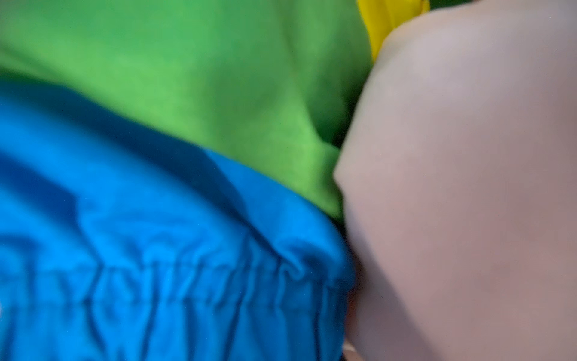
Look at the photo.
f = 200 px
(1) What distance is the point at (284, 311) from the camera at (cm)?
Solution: Approximately 7.0 centimeters
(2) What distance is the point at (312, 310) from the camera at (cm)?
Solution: Approximately 7.3 centimeters
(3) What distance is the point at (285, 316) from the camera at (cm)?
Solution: Approximately 7.0 centimeters
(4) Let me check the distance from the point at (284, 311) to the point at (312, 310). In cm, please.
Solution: Approximately 1.0 centimeters
